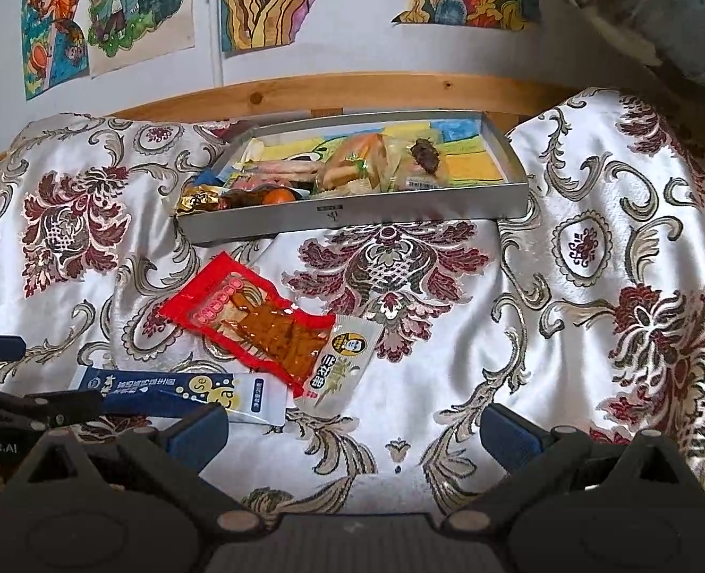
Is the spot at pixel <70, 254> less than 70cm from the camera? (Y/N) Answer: Y
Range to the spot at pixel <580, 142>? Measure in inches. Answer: 13.9in
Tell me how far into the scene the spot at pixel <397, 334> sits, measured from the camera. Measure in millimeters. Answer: 286mm
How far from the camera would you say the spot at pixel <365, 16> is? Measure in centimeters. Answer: 52.3cm
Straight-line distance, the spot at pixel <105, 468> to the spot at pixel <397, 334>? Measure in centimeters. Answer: 23.5cm
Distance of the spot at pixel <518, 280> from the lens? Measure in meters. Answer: 0.286m
